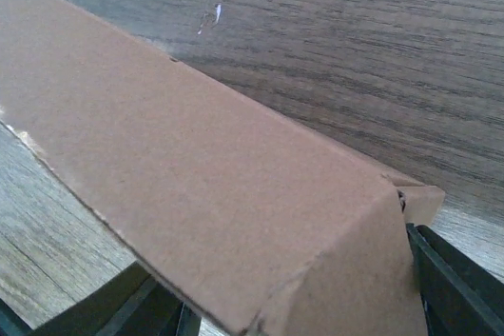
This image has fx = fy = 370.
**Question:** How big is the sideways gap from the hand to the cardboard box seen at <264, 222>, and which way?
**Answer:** left 0.008 metres

